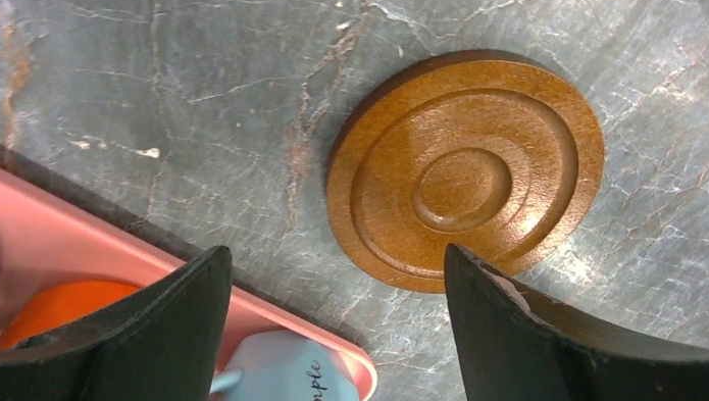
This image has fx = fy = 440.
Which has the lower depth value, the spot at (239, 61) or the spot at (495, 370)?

spot at (495, 370)

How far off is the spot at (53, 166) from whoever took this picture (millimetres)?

164

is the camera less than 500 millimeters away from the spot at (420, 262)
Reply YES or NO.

YES

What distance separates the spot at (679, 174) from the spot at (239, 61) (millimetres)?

192

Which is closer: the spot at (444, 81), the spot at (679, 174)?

spot at (444, 81)

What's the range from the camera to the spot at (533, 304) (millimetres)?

94

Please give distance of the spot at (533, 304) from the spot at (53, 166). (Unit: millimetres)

171

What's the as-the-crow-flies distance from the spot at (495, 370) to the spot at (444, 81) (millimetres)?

92

